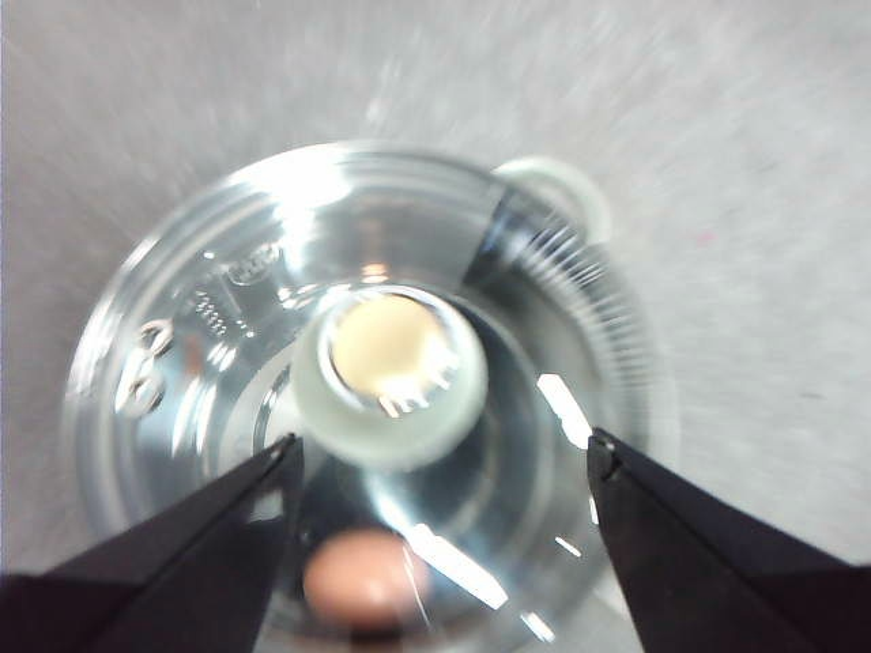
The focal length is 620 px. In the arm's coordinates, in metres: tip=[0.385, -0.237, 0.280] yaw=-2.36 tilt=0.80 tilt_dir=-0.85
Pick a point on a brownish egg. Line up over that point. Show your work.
Brownish egg: pixel (365, 578)
Where the gripper would land: (421, 560)
Error right in the picture ≈ -0.028 m
Error up in the picture ≈ -0.015 m
Picture right, in the arm's axes = (cos(yaw), sin(yaw)) = (cos(-2.36), sin(-2.36)) = (-0.710, -0.704)
Picture up, in the arm's axes = (-sin(yaw), cos(yaw)) = (0.704, -0.710)
Move = error right × picture right + error up × picture up = -0.028 × (-0.710, -0.704) + (-0.015) × (0.704, -0.710) = (0.009, 0.030) m
Target = tip + move = (0.385, -0.237) + (0.009, 0.030) = (0.394, -0.207) m
Distance to move = √(0.009² + 0.030²) = 0.031 m
Lined up to begin with (within 0.02 m)? 0.031 ≥ 0.02, so no
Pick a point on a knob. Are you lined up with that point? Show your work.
Knob: pixel (391, 374)
Where the gripper would land: (421, 560)
Error right in the picture ≈ -0.014 m
Error up in the picture ≈ 0.042 m
Picture right, in the arm's axes = (cos(yaw), sin(yaw)) = (cos(-2.36), sin(-2.36)) = (-0.710, -0.704)
Picture up, in the arm's axes = (-sin(yaw), cos(yaw)) = (0.704, -0.710)
Move = error right × picture right + error up × picture up = -0.014 × (-0.710, -0.704) + 0.042 × (0.704, -0.710) = (0.040, -0.020) m
Target = tip + move = (0.385, -0.237) + (0.040, -0.020) = (0.425, -0.257) m
Distance to move = √(0.040² + (-0.020)²) = 0.045 m
Lined up (within 0.02 m)? 0.045 ≥ 0.02, so no
